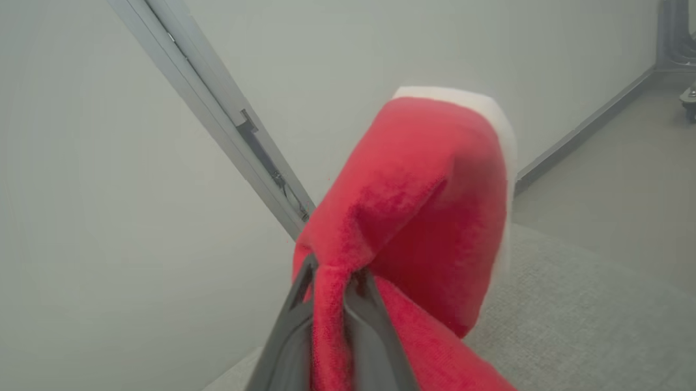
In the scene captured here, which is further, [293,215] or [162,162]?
[293,215]

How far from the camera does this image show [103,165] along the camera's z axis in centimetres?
39.9

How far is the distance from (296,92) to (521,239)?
34.6cm

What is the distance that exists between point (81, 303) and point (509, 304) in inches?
21.65

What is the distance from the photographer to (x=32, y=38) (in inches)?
13.39

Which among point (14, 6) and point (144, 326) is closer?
point (14, 6)

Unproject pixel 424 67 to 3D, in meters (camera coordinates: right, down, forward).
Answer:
(0.117, -0.196, 0.526)

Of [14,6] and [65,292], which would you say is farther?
[65,292]

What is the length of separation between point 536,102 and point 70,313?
2.813 feet

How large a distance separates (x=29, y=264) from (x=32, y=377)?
201mm

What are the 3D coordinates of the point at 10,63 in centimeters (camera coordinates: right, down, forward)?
(-37.4, -14.9, 33.7)

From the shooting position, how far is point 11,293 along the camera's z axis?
38.9 cm

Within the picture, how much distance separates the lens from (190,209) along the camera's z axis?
1.487 feet

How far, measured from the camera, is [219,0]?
0.403 m

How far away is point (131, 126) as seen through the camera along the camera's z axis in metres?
0.401

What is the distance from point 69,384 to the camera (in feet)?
1.472

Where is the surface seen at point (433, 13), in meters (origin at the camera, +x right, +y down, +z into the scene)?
(0.123, -0.265, 0.506)

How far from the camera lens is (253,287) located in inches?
20.72

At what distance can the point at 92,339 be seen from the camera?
446 mm

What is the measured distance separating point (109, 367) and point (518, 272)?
1.992 ft

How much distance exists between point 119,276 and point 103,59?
289mm
